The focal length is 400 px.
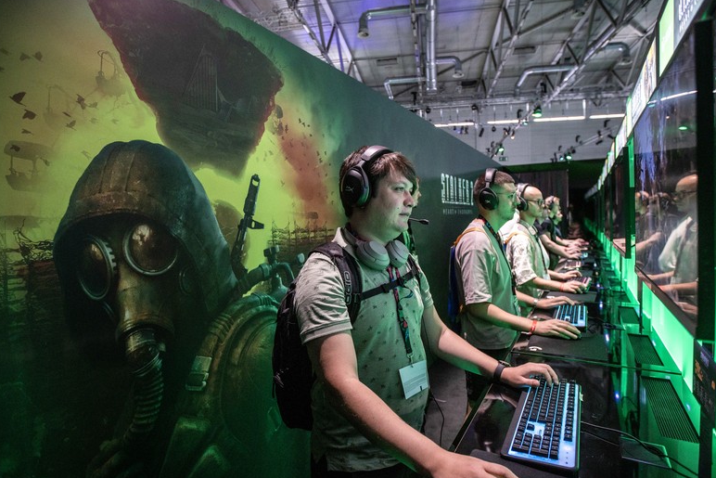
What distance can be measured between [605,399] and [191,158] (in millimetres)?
1799

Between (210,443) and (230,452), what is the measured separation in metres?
0.14

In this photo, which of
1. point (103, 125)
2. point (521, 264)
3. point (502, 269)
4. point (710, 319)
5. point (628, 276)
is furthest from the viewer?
point (628, 276)

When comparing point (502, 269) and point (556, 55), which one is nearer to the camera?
point (502, 269)

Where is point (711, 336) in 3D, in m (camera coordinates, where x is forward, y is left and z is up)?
(0.92, -0.83, -0.23)

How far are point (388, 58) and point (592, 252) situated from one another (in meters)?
5.93

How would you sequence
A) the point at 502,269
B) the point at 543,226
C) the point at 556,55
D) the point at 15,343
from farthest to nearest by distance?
the point at 556,55
the point at 543,226
the point at 502,269
the point at 15,343

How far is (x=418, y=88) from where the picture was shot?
10.8 meters

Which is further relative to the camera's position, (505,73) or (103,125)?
(505,73)

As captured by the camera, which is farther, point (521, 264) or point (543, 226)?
point (543, 226)

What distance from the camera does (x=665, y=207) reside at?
1.34 metres

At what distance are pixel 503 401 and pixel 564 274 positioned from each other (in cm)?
311

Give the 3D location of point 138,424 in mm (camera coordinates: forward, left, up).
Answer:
(1457, 781, -662)

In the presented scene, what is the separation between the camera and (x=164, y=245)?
156 cm

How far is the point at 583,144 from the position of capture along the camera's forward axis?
533 inches

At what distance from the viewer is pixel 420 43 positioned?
7.31 m

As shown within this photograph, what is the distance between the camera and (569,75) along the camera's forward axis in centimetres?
841

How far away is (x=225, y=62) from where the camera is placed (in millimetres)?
1801

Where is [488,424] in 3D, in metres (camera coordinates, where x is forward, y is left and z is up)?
(1.19, -0.39, -0.56)

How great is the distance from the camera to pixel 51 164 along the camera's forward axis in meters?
1.23

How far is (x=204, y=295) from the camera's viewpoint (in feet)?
5.68

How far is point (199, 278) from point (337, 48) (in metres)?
7.77

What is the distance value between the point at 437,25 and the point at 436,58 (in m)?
1.15
